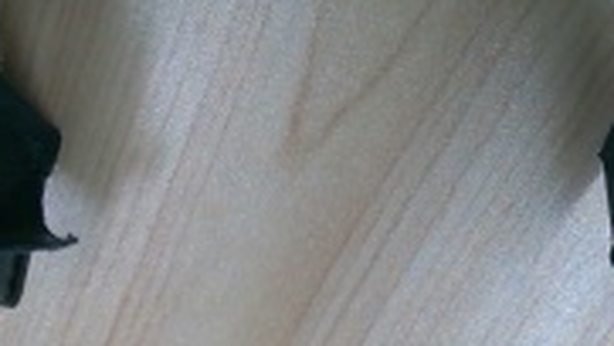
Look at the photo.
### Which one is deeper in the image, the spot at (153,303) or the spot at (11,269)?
The spot at (153,303)

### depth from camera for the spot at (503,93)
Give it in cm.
9.6 cm

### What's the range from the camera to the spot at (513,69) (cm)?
9.5 cm

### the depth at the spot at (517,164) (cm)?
9.9 cm

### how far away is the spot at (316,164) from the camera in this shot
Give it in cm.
10.2 cm

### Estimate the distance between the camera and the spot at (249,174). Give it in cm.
10.4 cm

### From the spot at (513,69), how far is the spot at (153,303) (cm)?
6.2 cm

